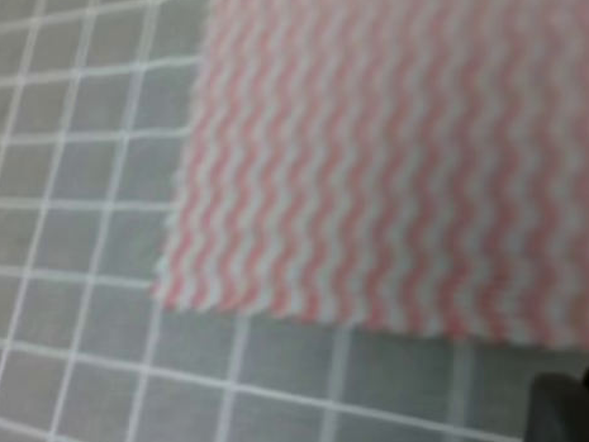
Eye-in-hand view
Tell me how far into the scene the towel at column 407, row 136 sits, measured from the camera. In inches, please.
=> 12.1 inches
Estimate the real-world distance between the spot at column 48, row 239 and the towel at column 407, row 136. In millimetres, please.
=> 198 millimetres
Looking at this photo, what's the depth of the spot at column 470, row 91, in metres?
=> 0.300 metres
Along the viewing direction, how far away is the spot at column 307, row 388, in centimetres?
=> 29.4 centimetres
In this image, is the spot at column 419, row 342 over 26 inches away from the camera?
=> no
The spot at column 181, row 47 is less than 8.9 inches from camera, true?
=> no
